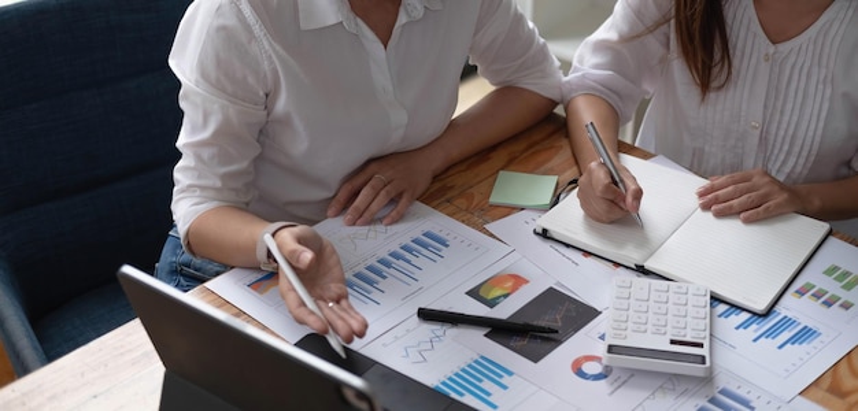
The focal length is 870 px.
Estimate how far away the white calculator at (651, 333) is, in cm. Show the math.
Edges: (605, 327), (711, 327)
Actual size across the view ≈ 11.6 cm
Size in the image = 711 - 605 = 106 px
Depth = focal length * actual size / size in the image = 870 * 11.6 / 106 = 95.2 cm
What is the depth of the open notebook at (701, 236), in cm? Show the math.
Edges: (573, 192), (798, 274)
Actual size across the view ≈ 30.5 cm
Size in the image = sqrt((798 - 573)^2 + (274 - 192)^2) = 239 px
Depth = focal length * actual size / size in the image = 870 * 30.5 / 239 = 111.0 cm
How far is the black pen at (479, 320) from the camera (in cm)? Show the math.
Edges: (416, 312), (559, 331)
Actual size across the view ≈ 16.3 cm
Size in the image = sqrt((559 - 416)^2 + (331 - 312)^2) = 144 px
Depth = focal length * actual size / size in the image = 870 * 16.3 / 144 = 98.5 cm
